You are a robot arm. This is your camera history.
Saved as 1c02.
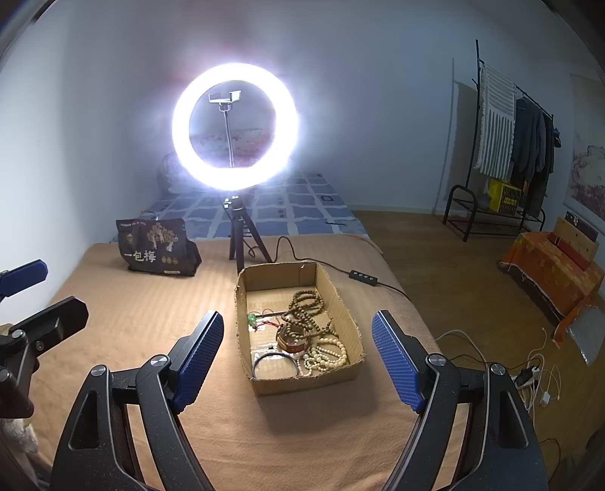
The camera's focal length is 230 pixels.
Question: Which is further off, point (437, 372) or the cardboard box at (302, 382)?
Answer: My answer is the cardboard box at (302, 382).

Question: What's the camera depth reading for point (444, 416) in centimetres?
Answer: Somewhere near 4.7 cm.

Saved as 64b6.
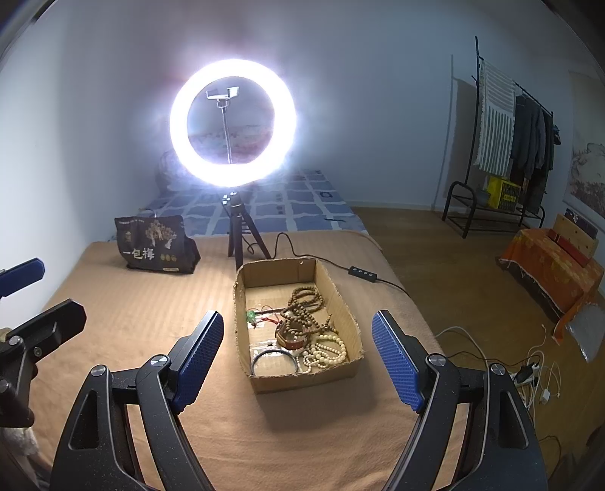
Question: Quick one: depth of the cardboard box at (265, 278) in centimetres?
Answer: I'd estimate 48.4 cm.

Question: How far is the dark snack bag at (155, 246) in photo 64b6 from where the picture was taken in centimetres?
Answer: It's about 50.3 cm away.

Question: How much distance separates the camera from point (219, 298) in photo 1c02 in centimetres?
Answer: It's about 47.1 cm away.

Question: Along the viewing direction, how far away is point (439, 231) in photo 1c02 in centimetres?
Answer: 159.5 cm from the camera.

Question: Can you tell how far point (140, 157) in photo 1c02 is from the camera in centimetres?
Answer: Around 89.3 cm.

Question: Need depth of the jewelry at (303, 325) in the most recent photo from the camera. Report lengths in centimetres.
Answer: About 38.4 cm from the camera.

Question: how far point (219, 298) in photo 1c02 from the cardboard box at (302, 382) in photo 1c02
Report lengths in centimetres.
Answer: roughly 27.2 cm

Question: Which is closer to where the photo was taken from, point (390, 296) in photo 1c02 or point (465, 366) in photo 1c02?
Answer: That's point (390, 296) in photo 1c02.

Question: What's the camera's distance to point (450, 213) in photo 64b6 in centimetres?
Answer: 181.4 cm or so.

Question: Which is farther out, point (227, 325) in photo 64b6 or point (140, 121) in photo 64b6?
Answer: Farther: point (140, 121) in photo 64b6

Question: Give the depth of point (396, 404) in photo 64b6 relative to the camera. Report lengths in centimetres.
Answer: 26.8 cm, roughly.

